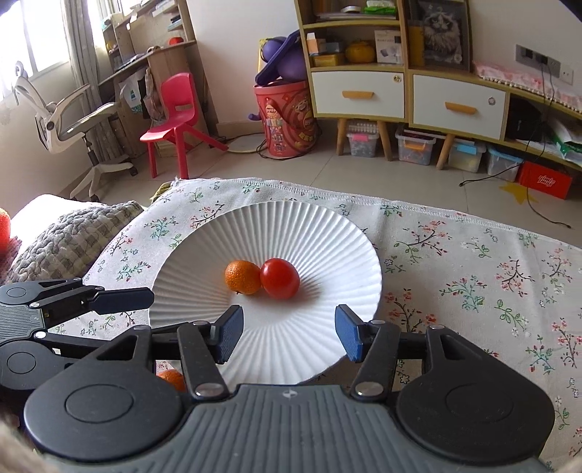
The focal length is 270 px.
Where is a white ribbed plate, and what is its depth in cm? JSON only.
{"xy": [290, 340], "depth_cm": 20.5}
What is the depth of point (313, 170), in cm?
108.4
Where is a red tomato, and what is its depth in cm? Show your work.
Position in the image: (279, 278)
Edge pixels: (280, 258), (280, 299)
Size in the image = 299 - 258 = 41 px
True size: about 3.5 cm
Distance = focal length * true size / size in the image = 270 * 3.5 / 41 = 23.0 cm
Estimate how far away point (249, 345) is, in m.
0.209
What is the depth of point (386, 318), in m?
0.223
